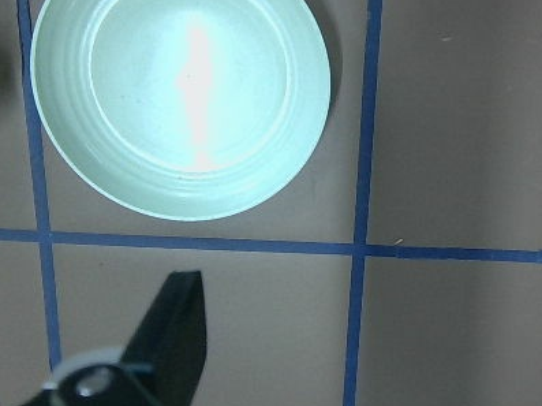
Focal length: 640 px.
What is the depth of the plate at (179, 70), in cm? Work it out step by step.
Real span ≈ 19.8 cm
Edge pixels: (43, 5), (316, 142)
Apparent span = √((316 - 43)² + (142 - 5)²) = 305 px
Distance = focal length · real span / apparent span = 640 · 19.8 / 305 = 41.5 cm
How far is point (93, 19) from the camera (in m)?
0.428
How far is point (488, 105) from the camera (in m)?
0.457
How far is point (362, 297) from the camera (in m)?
0.502
